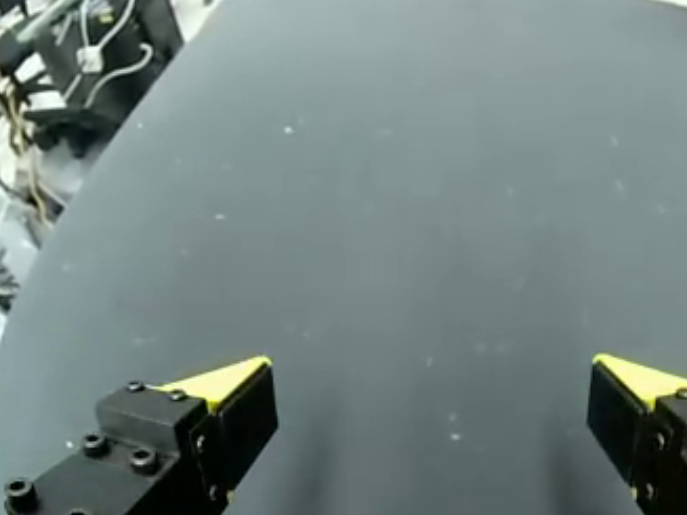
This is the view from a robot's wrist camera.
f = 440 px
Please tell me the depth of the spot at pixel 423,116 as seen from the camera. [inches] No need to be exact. roughly 10 inches
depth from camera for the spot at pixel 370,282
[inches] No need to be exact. roughly 8 inches
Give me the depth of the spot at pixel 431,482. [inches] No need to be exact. roughly 6 inches
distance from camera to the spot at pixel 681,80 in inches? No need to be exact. roughly 10 inches
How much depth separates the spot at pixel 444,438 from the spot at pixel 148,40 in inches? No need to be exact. roughly 38 inches
